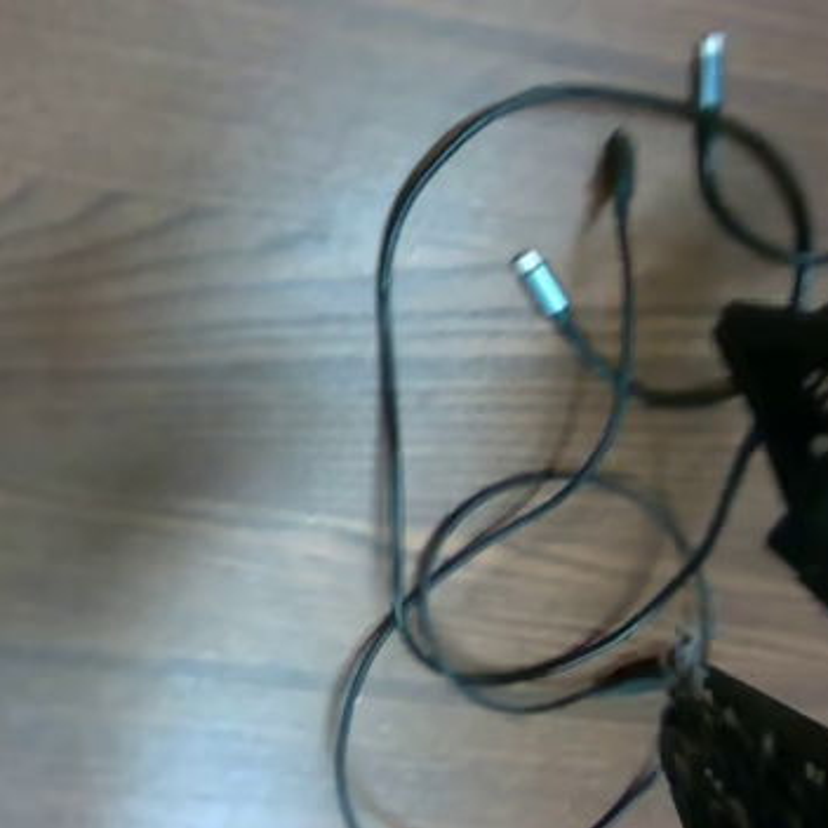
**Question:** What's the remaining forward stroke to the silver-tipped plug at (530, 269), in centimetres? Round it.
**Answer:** About 25 centimetres.

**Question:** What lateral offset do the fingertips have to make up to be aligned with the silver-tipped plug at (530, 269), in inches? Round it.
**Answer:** Right: 4 inches.

